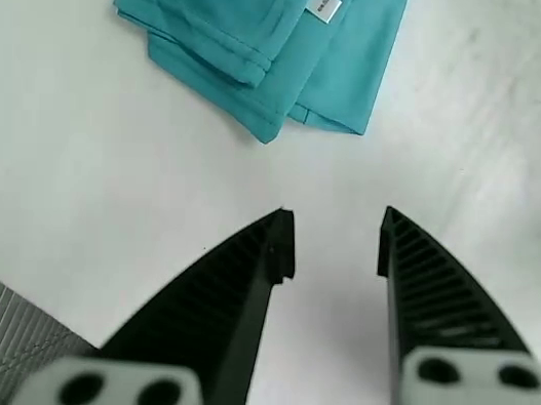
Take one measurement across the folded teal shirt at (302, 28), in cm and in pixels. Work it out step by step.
Physical size ≈ 14.5 cm
Endpoints: (143, 28), (398, 28)
Size in pixels = 398 − 143 = 255 px
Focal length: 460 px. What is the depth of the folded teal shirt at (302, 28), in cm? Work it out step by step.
Distance from the camera = focal length × physical size / size in pixels = 460 × 14.5 / 255 = 26.2 cm
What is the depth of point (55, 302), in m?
0.30
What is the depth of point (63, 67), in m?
0.29
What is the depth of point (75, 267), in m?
0.30
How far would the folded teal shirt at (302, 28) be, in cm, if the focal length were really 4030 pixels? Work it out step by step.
Distance from the camera = focal length × physical size / size in pixels = 4030 × 14.5 / 255 = 229.2 cm
